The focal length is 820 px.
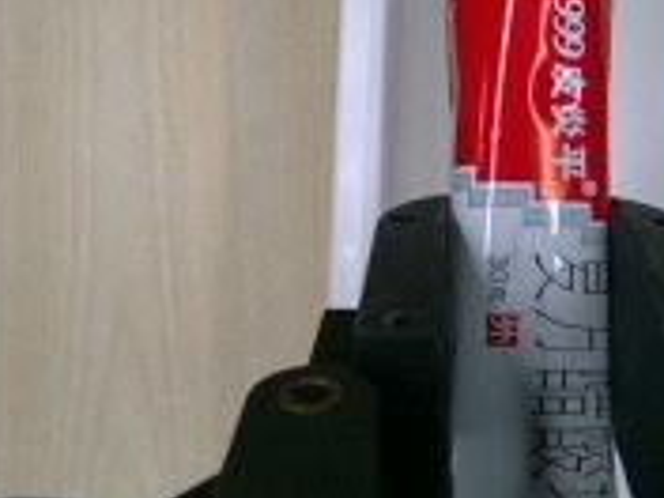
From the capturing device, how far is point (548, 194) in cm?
8.1

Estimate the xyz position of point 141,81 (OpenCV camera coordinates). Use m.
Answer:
(-0.060, -0.054, 0.270)

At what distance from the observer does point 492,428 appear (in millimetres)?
78

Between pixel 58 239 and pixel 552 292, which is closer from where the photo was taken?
pixel 552 292

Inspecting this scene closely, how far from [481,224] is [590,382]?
19 millimetres

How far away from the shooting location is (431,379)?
0.069 meters

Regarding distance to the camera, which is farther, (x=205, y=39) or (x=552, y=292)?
(x=205, y=39)

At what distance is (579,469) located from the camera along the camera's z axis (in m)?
0.076

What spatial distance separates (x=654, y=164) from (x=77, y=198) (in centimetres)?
18.0

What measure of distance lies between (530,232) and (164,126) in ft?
0.670

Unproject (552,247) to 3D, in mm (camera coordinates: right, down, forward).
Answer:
(22, 0, 80)

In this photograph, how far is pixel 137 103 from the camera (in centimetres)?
26.9

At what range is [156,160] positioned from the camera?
10.51 inches

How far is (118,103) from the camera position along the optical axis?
0.886 ft

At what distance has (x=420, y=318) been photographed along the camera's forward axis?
0.070 meters

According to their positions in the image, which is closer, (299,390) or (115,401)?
(299,390)

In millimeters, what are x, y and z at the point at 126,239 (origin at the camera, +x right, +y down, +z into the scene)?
(-63, -3, 266)

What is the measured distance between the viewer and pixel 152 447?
26.0cm

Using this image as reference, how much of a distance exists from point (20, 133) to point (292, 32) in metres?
0.092

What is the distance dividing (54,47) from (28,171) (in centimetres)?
4.1
